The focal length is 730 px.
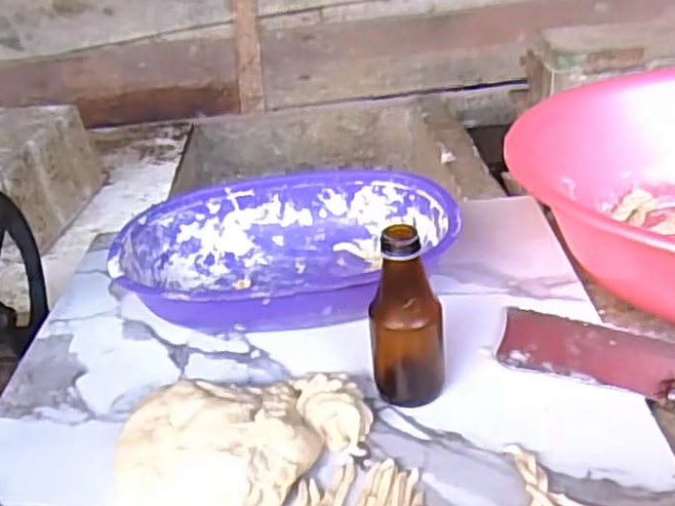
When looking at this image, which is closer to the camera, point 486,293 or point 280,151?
point 486,293

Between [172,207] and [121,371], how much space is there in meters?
0.188

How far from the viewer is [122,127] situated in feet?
5.742

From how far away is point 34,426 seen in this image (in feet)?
1.796

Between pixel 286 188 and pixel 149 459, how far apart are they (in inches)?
13.59

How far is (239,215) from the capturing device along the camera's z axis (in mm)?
740

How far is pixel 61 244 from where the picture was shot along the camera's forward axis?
128.4cm

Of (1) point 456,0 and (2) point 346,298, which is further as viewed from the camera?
(1) point 456,0

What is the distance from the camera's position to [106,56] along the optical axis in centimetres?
172.5

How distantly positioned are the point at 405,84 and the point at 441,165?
47.1 centimetres

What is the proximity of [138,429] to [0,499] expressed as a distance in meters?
0.107

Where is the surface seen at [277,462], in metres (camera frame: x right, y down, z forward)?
(-0.039, 0.133, 0.461)

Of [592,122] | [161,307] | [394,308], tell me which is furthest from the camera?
[592,122]

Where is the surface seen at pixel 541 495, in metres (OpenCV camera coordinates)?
(0.122, 0.146, 0.448)

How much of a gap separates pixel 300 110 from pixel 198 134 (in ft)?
0.860

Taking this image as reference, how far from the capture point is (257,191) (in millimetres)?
741

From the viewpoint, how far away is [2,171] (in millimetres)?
1167

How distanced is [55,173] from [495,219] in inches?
35.10

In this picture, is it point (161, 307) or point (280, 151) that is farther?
point (280, 151)

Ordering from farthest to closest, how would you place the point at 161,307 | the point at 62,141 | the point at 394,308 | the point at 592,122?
the point at 62,141
the point at 592,122
the point at 161,307
the point at 394,308

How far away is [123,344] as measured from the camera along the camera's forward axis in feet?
2.074

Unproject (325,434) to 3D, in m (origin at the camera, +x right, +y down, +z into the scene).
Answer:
(-0.009, 0.124, 0.498)

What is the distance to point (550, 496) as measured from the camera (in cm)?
44.6
